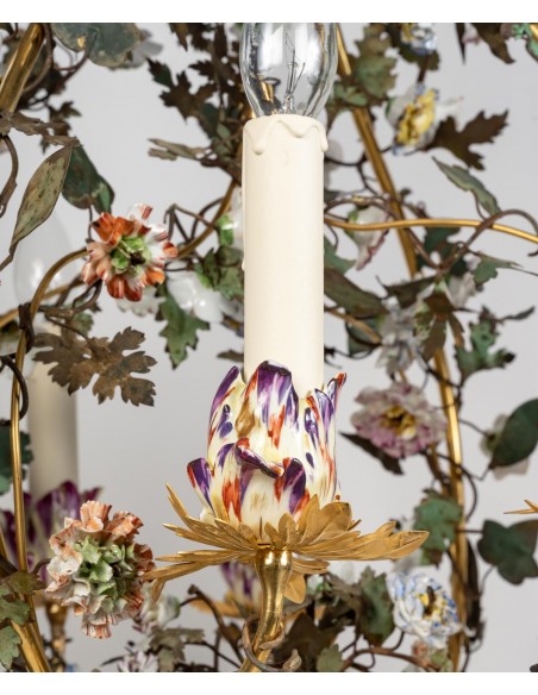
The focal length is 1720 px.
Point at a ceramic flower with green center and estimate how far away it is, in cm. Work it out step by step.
Position in the image: (99, 568)
Edge pixels: (98, 502), (100, 637)
Size in the image = sqrt((100 - 98)^2 + (637 - 502)^2) = 135 px
Physical size: about 5.3 cm
Depth = focal length * physical size / size in the image = 1720 * 5.3 / 135 = 67.5 cm
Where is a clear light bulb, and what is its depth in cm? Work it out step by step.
Position in the image: (288, 67)
Edge pixels: (243, 82), (336, 50)
Size in the image = sqrt((336 - 243)^2 + (82 - 50)^2) = 98 px
Physical size: about 3.4 cm
Depth = focal length * physical size / size in the image = 1720 * 3.4 / 98 = 59.7 cm
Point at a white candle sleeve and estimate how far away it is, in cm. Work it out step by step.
Position in the image: (283, 245)
Edge pixels: (283, 114), (300, 395)
Size in the image = sqrt((300 - 283)^2 + (395 - 114)^2) = 282 px
Physical size: about 9.4 cm
Depth = focal length * physical size / size in the image = 1720 * 9.4 / 282 = 57.3 cm
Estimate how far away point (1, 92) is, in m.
0.74
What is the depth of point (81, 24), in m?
0.78
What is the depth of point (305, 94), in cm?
60.6
